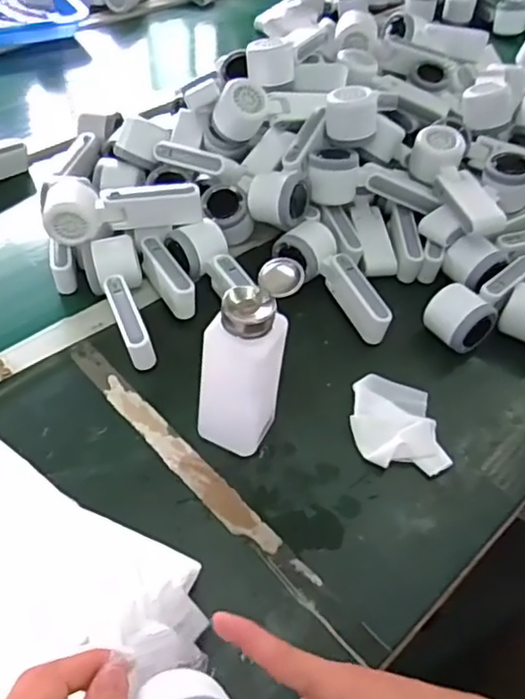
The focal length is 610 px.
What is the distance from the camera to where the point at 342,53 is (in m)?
0.823

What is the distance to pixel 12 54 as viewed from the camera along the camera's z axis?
3.620 ft

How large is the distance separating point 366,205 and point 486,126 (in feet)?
0.684

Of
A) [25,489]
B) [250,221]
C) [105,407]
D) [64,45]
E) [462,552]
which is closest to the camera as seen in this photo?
[25,489]

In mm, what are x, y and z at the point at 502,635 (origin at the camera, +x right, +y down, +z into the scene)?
(314, 375, 808)

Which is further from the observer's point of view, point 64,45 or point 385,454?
point 64,45

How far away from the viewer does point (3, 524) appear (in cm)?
44.4

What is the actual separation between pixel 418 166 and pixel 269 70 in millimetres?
220

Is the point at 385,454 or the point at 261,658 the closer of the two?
the point at 261,658

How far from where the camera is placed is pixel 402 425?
1.872ft

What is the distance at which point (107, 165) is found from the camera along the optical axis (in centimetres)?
75.0

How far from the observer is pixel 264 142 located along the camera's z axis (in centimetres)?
75.6

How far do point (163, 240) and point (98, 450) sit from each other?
0.818ft

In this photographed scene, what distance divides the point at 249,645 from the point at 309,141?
1.831 ft

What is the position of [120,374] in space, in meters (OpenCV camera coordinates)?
(-0.141, 0.025, 0.601)

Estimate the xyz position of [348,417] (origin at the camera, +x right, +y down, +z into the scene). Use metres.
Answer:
(0.082, 0.065, 0.584)

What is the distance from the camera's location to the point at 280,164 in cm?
71.9

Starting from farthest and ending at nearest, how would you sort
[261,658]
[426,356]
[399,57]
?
1. [399,57]
2. [426,356]
3. [261,658]

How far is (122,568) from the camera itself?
441 millimetres

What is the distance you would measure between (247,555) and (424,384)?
0.259 m

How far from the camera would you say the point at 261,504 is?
0.524 m

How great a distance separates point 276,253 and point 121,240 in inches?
6.80

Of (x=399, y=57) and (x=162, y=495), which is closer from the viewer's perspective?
(x=162, y=495)
